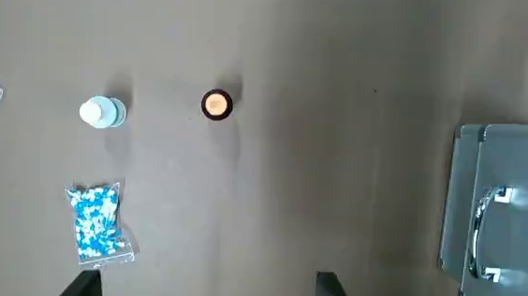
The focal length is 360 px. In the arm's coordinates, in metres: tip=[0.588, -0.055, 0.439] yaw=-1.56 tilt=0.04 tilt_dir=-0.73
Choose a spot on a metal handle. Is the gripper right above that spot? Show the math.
Metal handle: at (497, 192)
Where the gripper would land: (221, 166)
Gap right in the image ≈ 0.310 m
Gap up in the image ≈ -0.010 m
Image right, in the arm's axes = (cos(yaw), sin(yaw)) = (cos(-1.56), sin(-1.56)) = (0.011, -1.000)
Image up, in the arm's axes = (-sin(yaw), cos(yaw)) = (1.000, 0.011)
Move = gap right · image right + gap up · image up = 0.310 · (0.011, -1.000) + (-0.010) · (1.000, 0.011) = (-0.007, -0.310) m
New position = tip + move = (0.588, -0.055) + (-0.007, -0.310) = (0.581, -0.365) m
Length of the move = √((-0.007)² + (-0.310)²) = 0.310 m
Lined up (within 0.02 m)? 0.310 ≥ 0.02, so no
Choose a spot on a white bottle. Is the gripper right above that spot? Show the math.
White bottle: at (102, 112)
Where the gripper would land: (221, 166)
Gap right in the image ≈ -0.160 m
Gap up in the image ≈ 0.085 m
Image right, in the arm's axes = (cos(yaw), sin(yaw)) = (cos(-1.56), sin(-1.56)) = (0.011, -1.000)
Image up, in the arm's axes = (-sin(yaw), cos(yaw)) = (1.000, 0.011)
Move = gap right · image right + gap up · image up = -0.160 · (0.011, -1.000) + 0.085 · (1.000, 0.011) = (0.083, 0.161) m
New position = tip + move = (0.588, -0.055) + (0.083, 0.161) = (0.671, 0.106) m
Length of the move = √(0.083² + 0.161²) = 0.181 m
Lined up (within 0.02 m)? 0.181 ≥ 0.02, so no
